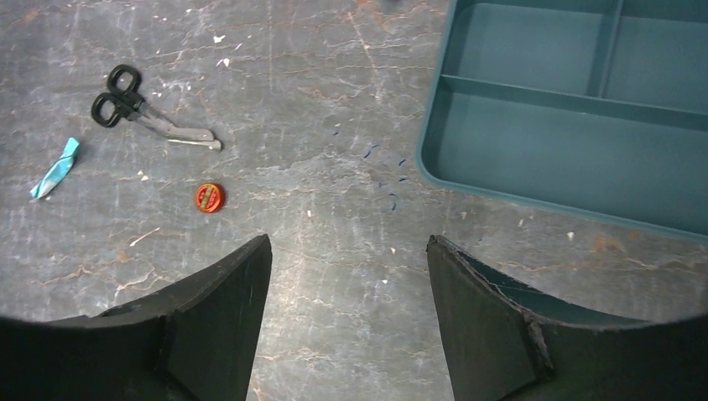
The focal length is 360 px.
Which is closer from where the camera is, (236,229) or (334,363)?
(334,363)

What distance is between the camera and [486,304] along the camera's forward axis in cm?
8.5

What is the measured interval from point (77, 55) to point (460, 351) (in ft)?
1.457

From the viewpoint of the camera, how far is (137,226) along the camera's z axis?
0.323 m

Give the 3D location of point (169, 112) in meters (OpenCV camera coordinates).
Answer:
(-0.169, -0.080, 0.330)

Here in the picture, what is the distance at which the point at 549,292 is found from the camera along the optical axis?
248mm

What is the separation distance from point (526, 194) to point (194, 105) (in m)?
0.287

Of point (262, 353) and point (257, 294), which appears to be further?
point (262, 353)

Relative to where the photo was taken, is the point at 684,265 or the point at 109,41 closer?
the point at 684,265

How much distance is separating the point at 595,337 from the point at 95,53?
45.5 centimetres

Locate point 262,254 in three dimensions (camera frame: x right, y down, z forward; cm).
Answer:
(-3.3, 2.0, 13.1)

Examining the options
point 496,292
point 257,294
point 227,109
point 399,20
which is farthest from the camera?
point 227,109

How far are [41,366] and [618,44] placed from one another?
1.105 ft

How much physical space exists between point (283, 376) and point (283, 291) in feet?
0.213

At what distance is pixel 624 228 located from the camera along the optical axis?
0.243 m

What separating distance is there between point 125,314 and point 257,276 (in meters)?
0.056

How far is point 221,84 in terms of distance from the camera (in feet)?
1.055

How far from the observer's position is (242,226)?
302 mm

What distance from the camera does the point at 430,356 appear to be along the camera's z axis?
0.260m

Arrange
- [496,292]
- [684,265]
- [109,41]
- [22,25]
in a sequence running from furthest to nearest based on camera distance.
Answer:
1. [22,25]
2. [109,41]
3. [684,265]
4. [496,292]

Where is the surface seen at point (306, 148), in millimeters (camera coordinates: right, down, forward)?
(-39, -43, 297)

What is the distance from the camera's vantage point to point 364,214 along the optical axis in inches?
11.07

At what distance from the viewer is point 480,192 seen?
0.237 metres
